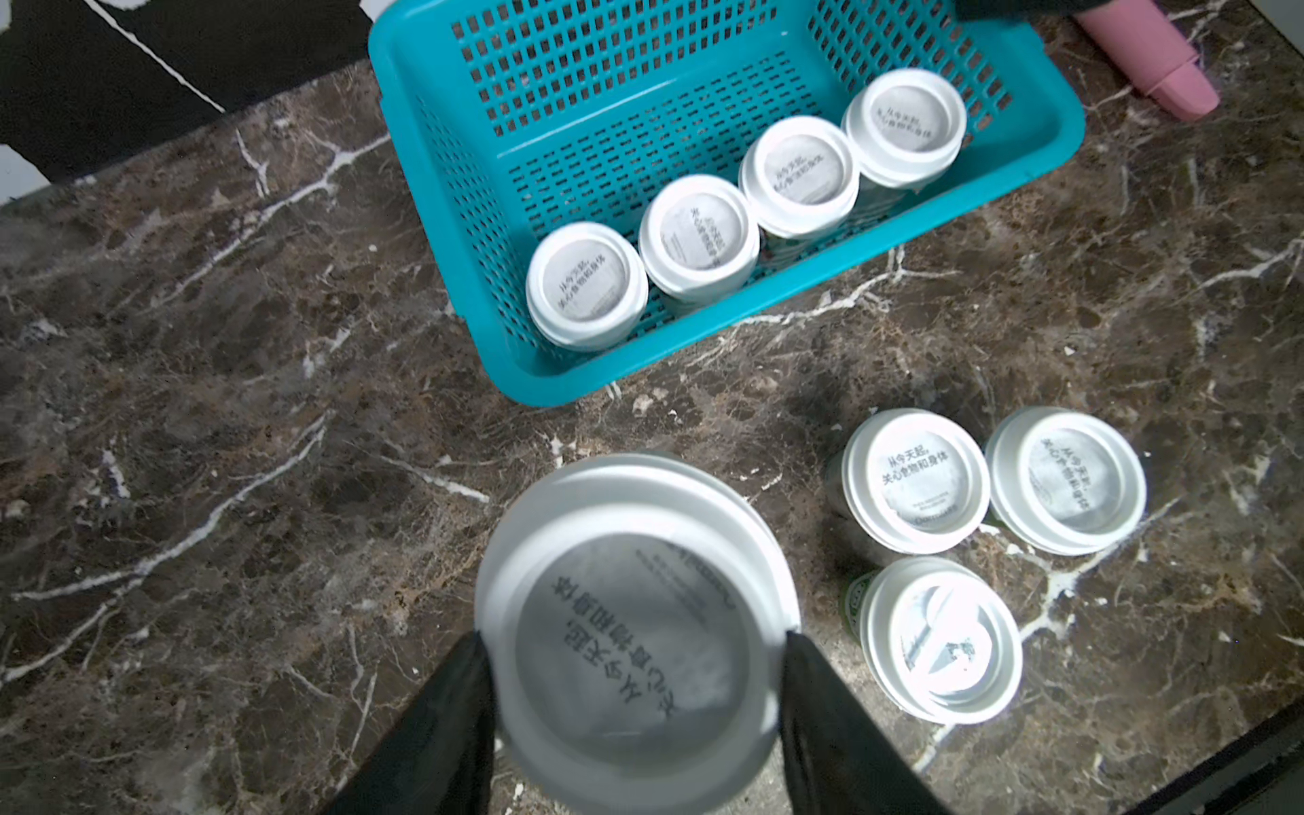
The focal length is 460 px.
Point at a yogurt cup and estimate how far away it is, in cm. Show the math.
Location: (636, 595)
Edge pixels: (480, 632), (785, 635)
Size in pixels = √((785 - 480)² + (635 - 632)²) = 305 px
True size ≈ 5.9 cm
Distance from the camera = focal length · true size / size in pixels = 460 · 5.9 / 305 = 8.9 cm
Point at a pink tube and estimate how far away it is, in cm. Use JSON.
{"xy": [1129, 26], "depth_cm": 35.7}
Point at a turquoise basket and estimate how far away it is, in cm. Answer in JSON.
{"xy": [554, 106], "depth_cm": 36.1}
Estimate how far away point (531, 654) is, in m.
0.092
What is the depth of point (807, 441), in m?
0.319
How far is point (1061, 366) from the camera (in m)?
0.326
